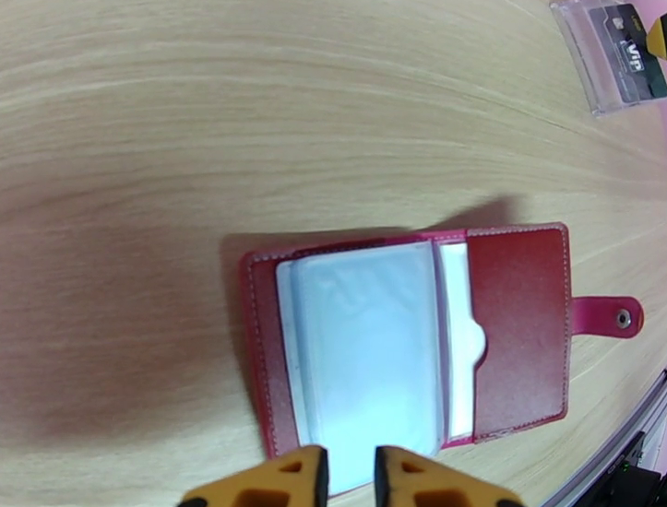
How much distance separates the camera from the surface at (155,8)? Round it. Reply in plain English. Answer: From where the picture was taken, the surface at (155,8) is about 11 centimeters away.
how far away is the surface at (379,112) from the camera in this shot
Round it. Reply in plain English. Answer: From the lens, the surface at (379,112) is about 15 centimeters away.
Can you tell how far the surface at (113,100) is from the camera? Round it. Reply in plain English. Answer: The surface at (113,100) is at a depth of 11 centimeters.
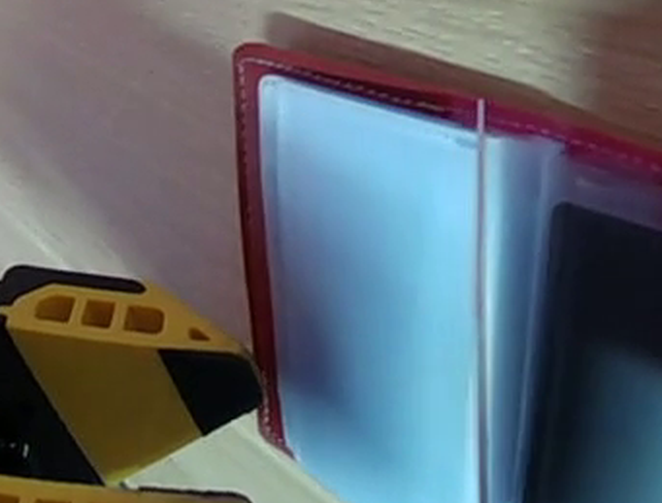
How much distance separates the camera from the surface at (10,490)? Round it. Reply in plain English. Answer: From where the picture was taken, the surface at (10,490) is about 14 centimeters away.
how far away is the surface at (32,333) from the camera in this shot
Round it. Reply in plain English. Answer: From the lens, the surface at (32,333) is about 19 centimeters away.
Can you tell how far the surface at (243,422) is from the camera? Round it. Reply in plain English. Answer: The surface at (243,422) is at a depth of 24 centimeters.
